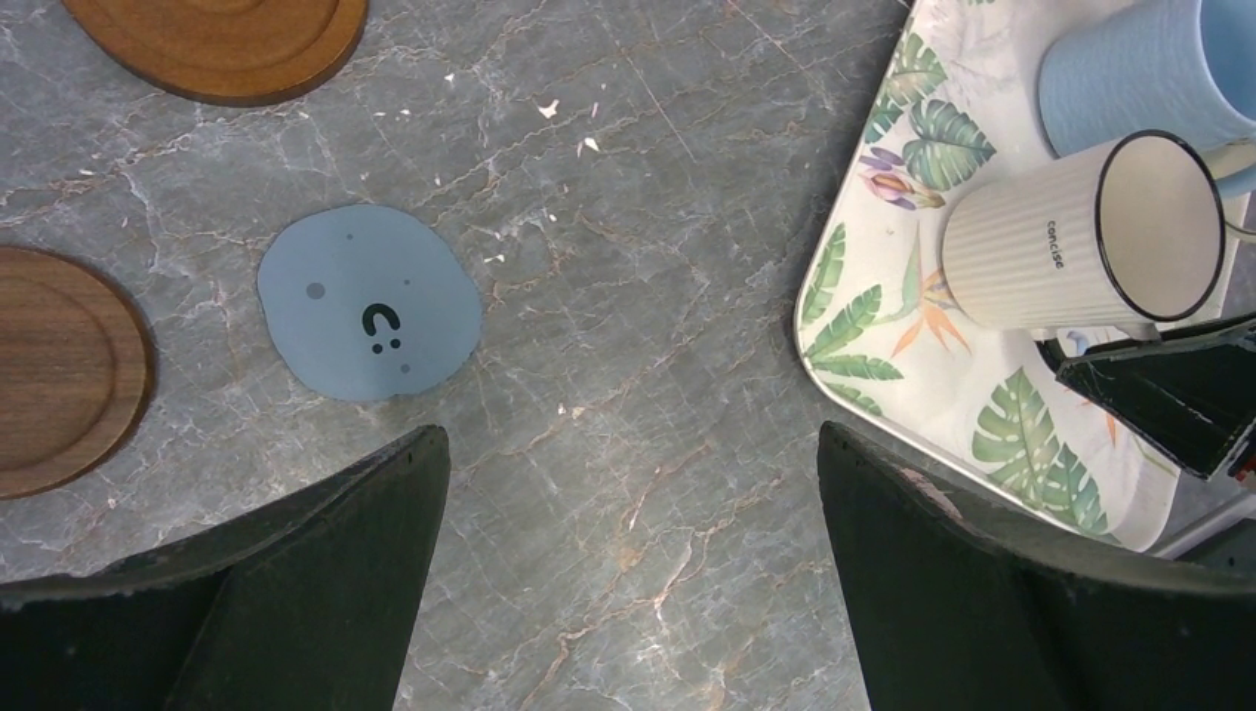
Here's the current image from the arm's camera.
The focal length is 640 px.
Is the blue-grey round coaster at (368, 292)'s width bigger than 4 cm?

Yes.

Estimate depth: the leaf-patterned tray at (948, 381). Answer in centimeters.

About 36.9 cm.

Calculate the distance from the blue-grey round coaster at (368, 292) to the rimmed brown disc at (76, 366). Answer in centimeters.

Close to 10.3 cm.

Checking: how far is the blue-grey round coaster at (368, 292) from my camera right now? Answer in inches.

10.6 in from the camera.

